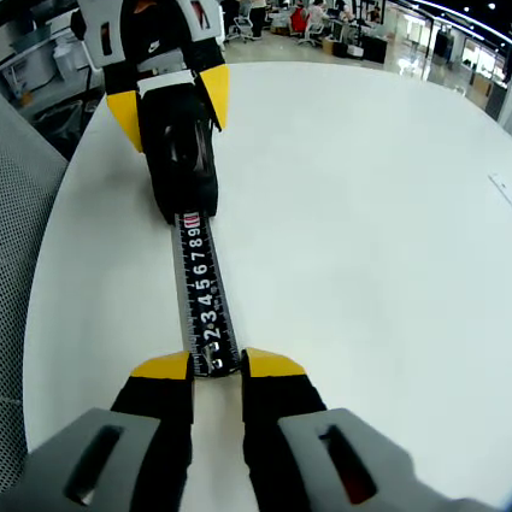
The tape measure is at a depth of twelve centimetres.
